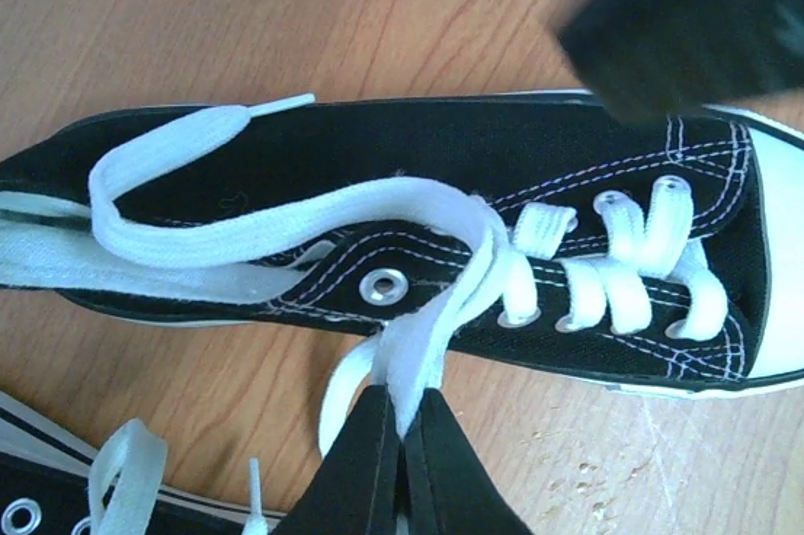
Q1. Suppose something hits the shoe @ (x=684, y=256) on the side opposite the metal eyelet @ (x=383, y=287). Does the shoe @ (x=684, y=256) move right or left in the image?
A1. left

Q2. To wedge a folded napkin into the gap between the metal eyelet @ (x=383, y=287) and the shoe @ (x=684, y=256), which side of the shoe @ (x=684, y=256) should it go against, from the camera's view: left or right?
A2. left

